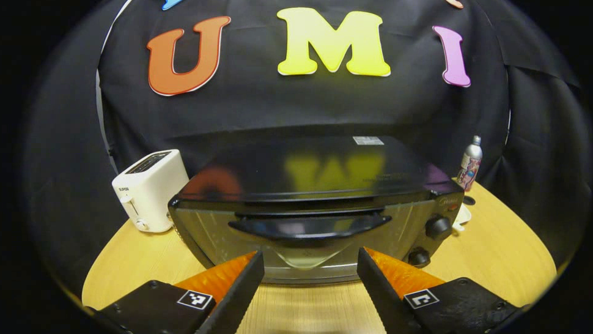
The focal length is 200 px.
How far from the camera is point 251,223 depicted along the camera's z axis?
0.162 meters

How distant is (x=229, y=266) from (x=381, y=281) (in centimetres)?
9.8

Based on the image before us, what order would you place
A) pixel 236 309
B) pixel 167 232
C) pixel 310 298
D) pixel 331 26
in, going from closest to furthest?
pixel 236 309 → pixel 310 298 → pixel 167 232 → pixel 331 26

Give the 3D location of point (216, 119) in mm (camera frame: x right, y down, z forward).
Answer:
(-224, -150, 500)

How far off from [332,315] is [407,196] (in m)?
0.203

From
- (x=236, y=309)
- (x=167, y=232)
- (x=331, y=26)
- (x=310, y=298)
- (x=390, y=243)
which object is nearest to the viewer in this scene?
(x=236, y=309)

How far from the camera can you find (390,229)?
171mm

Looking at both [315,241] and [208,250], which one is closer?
[315,241]

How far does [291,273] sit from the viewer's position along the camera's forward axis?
0.215 meters

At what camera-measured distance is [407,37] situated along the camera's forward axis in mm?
410

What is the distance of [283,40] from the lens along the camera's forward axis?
1.405 feet

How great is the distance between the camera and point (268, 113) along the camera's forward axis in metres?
0.501

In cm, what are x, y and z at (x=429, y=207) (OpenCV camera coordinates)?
(12.9, 4.4, 15.4)

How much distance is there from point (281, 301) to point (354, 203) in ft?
0.660

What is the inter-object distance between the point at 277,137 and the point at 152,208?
1.222ft

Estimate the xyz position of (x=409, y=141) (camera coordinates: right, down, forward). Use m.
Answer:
(0.349, -0.095, 0.532)

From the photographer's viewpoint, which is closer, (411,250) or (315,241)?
(315,241)

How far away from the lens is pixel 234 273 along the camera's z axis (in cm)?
10.4

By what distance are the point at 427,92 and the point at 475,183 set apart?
0.369 metres

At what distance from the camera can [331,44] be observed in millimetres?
435

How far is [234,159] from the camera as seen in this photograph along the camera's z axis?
265mm

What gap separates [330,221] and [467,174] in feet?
1.586
